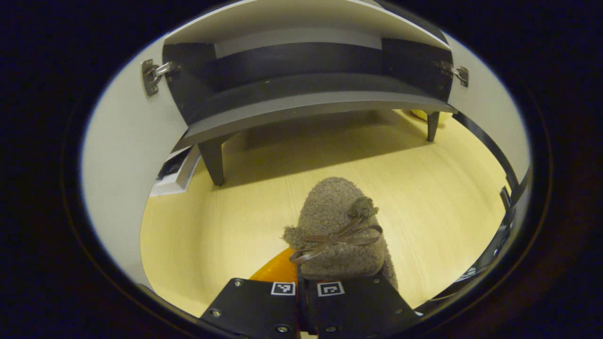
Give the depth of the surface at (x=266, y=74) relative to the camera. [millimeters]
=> Maybe 287 mm.
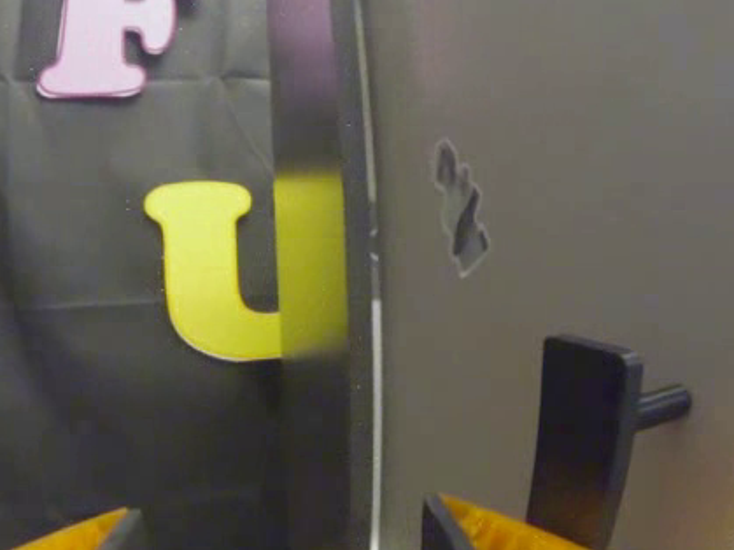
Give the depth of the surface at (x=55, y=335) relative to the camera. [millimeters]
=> Maybe 763 mm.
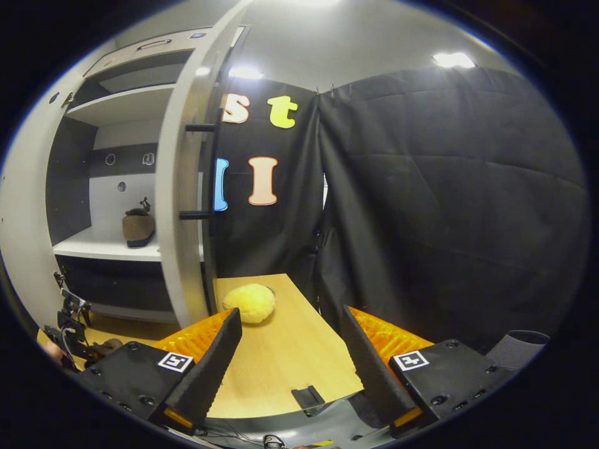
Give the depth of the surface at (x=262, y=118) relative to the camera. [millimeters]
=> Maybe 934 mm.
